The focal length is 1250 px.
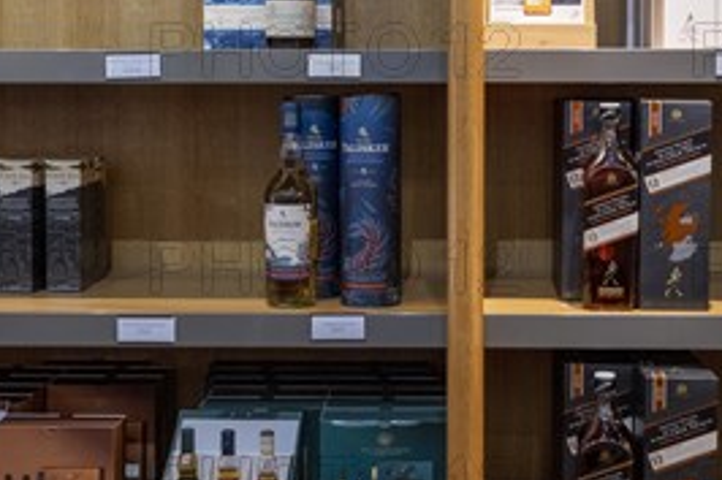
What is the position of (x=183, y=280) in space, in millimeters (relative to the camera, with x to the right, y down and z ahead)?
(-357, 80, 2546)

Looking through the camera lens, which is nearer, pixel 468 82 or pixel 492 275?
pixel 468 82

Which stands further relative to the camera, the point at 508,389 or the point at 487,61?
the point at 508,389

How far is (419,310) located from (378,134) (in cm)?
32

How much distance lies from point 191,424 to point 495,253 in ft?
2.42

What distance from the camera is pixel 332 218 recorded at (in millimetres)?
2302

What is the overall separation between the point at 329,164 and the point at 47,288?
584mm

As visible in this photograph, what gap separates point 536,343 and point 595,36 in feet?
2.05

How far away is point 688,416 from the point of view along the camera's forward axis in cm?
217

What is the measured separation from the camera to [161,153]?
265cm

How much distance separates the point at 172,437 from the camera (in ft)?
8.11

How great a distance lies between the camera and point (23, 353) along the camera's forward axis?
8.90 ft

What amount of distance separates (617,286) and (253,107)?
2.90ft

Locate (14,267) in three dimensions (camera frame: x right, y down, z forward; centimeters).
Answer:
(-64, 5, 235)

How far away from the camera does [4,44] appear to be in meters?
2.61

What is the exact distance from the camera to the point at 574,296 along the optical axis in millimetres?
2249

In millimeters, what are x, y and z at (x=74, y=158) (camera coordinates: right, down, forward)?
(-580, -167, 2553)

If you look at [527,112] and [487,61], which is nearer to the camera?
[487,61]

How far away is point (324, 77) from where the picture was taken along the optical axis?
214 cm

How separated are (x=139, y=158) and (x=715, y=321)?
1.23m

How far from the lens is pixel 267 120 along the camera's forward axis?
2.63 meters
